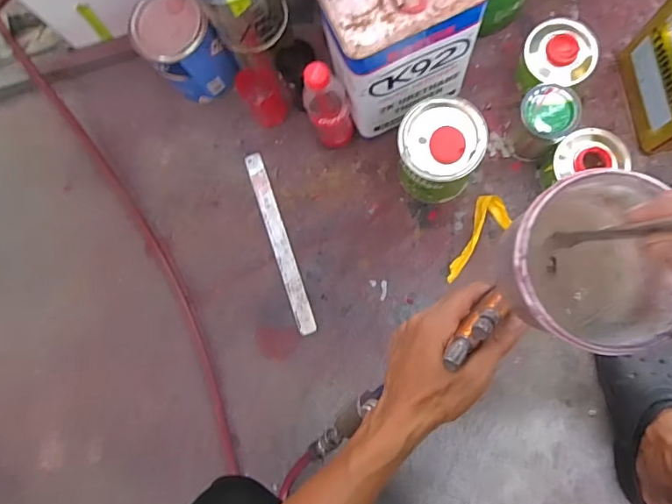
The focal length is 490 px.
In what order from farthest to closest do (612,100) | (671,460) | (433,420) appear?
(612,100) > (671,460) > (433,420)

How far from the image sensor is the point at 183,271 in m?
0.76

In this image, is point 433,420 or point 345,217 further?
point 345,217

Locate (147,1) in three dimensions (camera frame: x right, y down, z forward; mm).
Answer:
(-254, -341, 676)

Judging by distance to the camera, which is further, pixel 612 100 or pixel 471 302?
pixel 612 100

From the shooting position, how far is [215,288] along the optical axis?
74.8 cm

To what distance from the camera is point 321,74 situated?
1.881ft

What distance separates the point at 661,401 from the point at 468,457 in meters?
0.26

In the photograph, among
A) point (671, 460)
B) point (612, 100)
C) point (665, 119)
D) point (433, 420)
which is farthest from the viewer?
point (612, 100)

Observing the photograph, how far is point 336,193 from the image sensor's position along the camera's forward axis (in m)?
0.75

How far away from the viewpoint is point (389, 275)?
728 millimetres

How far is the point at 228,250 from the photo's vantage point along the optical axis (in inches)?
29.75

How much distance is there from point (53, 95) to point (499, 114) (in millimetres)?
709

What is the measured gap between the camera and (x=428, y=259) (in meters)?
0.72

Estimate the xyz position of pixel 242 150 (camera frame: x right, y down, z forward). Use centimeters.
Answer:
(-14.5, -16.0, 77.5)

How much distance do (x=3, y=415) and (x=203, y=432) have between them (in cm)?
35.5

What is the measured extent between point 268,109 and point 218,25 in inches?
5.54

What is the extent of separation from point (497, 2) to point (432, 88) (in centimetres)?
17.4

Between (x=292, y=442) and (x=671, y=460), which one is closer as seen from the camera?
(x=671, y=460)

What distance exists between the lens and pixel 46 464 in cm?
77.8

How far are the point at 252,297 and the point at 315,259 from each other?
0.11 m

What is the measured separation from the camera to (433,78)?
0.62 meters

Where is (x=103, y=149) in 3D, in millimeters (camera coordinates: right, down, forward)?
(-374, -167, 812)
